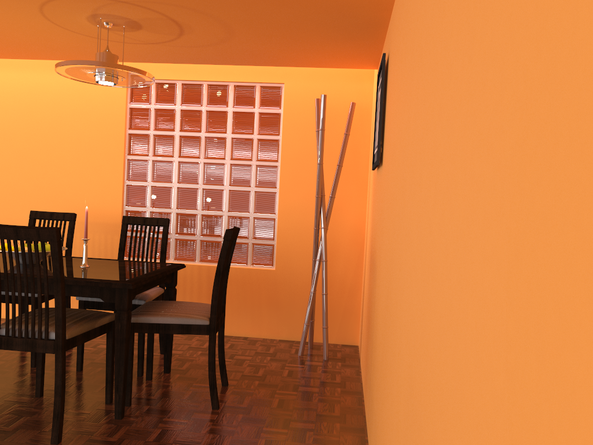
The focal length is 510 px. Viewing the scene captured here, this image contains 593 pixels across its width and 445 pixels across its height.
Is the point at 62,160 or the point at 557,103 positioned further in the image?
the point at 62,160

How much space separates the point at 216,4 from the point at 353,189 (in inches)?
64.1

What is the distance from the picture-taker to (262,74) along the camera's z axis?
134 inches

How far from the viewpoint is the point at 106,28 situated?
245cm

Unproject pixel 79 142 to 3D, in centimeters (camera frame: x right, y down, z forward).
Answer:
(-150, -55, 355)

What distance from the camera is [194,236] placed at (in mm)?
3511

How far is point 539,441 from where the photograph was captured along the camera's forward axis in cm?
37

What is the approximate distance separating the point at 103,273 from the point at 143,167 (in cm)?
140

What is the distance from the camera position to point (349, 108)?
337 centimetres

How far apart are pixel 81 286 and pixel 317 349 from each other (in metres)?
1.64

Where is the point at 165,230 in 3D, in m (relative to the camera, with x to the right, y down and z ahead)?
(-0.77, 0.05, 3.00)

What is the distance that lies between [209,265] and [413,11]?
2.50 meters

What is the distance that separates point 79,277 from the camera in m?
2.15

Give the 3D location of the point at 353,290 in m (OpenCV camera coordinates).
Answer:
(0.38, 0.45, 3.41)

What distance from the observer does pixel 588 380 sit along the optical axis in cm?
30

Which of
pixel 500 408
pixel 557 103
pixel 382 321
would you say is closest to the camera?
pixel 557 103

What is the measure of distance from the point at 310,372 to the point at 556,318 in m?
2.61

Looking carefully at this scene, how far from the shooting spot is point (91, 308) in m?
2.65

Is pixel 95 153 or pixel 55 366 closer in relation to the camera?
pixel 55 366

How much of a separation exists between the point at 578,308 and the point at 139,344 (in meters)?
2.57

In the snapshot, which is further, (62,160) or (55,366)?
(62,160)

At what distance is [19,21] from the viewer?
7.93 feet

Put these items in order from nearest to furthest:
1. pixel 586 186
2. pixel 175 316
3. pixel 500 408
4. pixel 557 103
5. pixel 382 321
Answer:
1. pixel 586 186
2. pixel 557 103
3. pixel 500 408
4. pixel 382 321
5. pixel 175 316
